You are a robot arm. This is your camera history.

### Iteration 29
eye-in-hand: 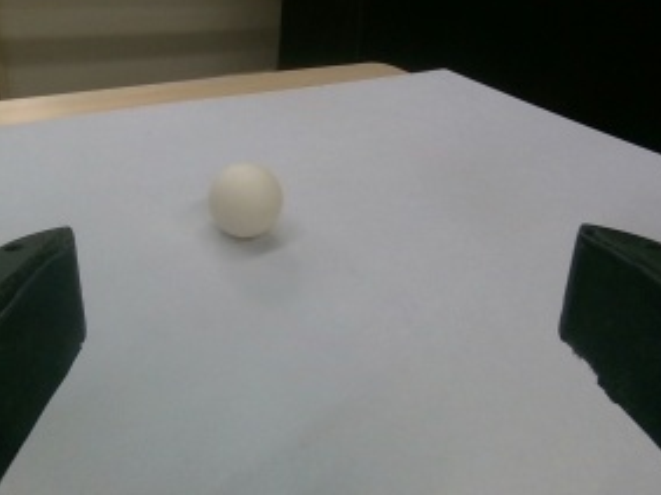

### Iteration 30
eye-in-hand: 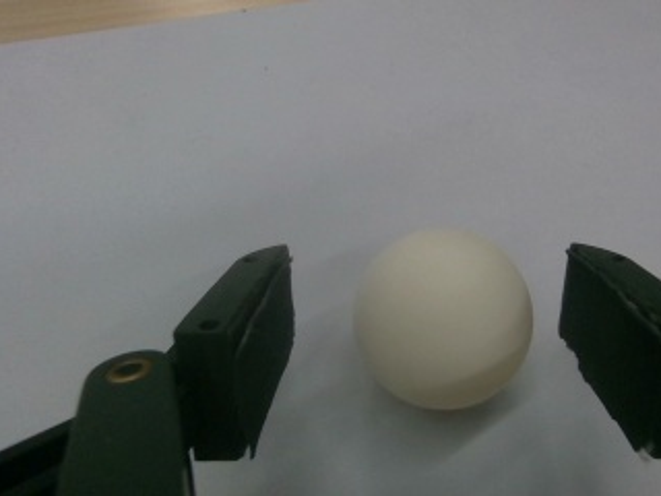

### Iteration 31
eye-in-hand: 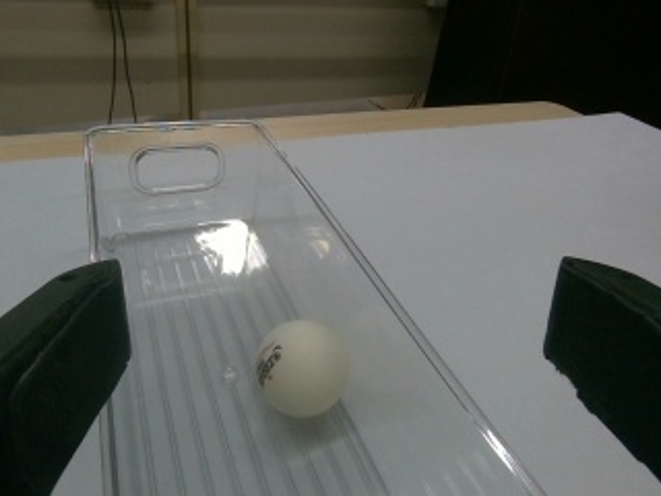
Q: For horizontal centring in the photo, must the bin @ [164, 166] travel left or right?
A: right
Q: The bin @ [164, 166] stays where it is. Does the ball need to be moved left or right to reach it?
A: left
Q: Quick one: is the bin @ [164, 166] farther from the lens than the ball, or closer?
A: farther
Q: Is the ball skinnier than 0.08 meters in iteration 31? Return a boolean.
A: True
